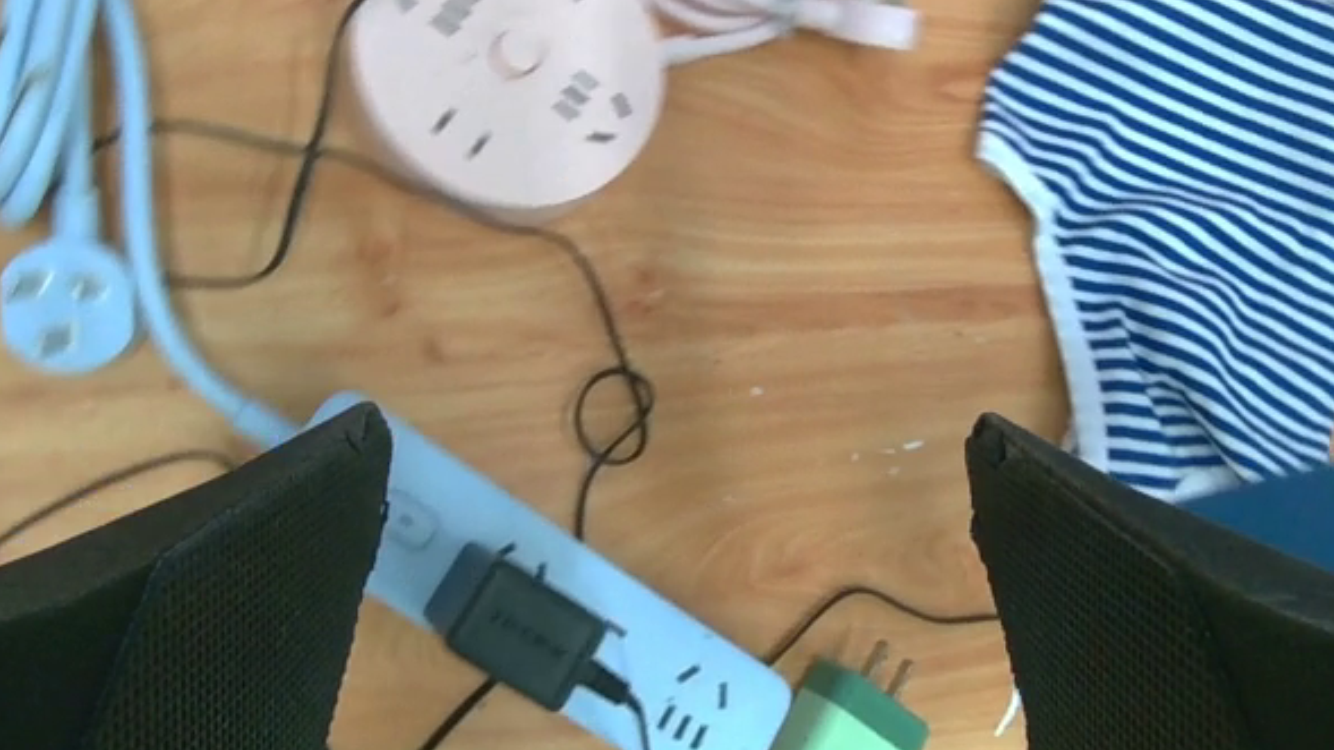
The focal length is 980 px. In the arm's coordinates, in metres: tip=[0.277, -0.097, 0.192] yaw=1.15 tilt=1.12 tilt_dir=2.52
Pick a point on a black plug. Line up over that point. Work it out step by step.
Black plug: pixel (522, 631)
Going straight down, the gripper lands at: (468, 463)
Offset right in the image: about 0.003 m
Offset up in the image: about -0.044 m
Image right, in the arm's axes = (cos(yaw), sin(yaw)) = (cos(1.15), sin(1.15)) = (0.408, 0.913)
Image up, in the arm's axes = (-sin(yaw), cos(yaw)) = (-0.913, 0.408)
Move = offset right * image right + offset up * image up = 0.003 * (0.408, 0.913) + (-0.044) * (-0.913, 0.408) = (0.041, -0.015) m
Target = tip + move = (0.277, -0.097) + (0.041, -0.015) = (0.318, -0.112) m
Length of the move = sqrt(0.041^2 + (-0.015)^2) = 0.044 m
Already lined up (within 0.02 m)? 0.044 >= 0.02, so no
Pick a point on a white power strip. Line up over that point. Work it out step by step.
White power strip: pixel (716, 699)
Going straight down, the gripper lands at: (468, 463)
Offset right in the image: about 0.076 m
Offset up in the image: about -0.071 m
Image right, in the arm's axes = (cos(yaw), sin(yaw)) = (cos(1.15), sin(1.15)) = (0.408, 0.913)
Image up, in the arm's axes = (-sin(yaw), cos(yaw)) = (-0.913, 0.408)
Move = offset right * image right + offset up * image up = 0.076 * (0.408, 0.913) + (-0.071) * (-0.913, 0.408) = (0.096, 0.040) m
Target = tip + move = (0.277, -0.097) + (0.096, 0.040) = (0.373, -0.057) m
Length of the move = sqrt(0.096^2 + 0.040^2) = 0.104 m
Already lined up (within 0.02 m)? 0.104 >= 0.02, so no
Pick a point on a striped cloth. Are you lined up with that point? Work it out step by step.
Striped cloth: pixel (1228, 130)
Going straight down, the gripper lands at: (468, 463)
Offset right in the image: about 0.325 m
Offset up in the image: about 0.156 m
Image right, in the arm's axes = (cos(yaw), sin(yaw)) = (cos(1.15), sin(1.15)) = (0.408, 0.913)
Image up, in the arm's axes = (-sin(yaw), cos(yaw)) = (-0.913, 0.408)
Move = offset right * image right + offset up * image up = 0.325 * (0.408, 0.913) + 0.156 * (-0.913, 0.408) = (-0.010, 0.360) m
Target = tip + move = (0.277, -0.097) + (-0.010, 0.360) = (0.267, 0.263) m
Length of the move = sqrt((-0.010)^2 + 0.360^2) = 0.360 m
Lined up (within 0.02 m)? 0.360 >= 0.02, so no
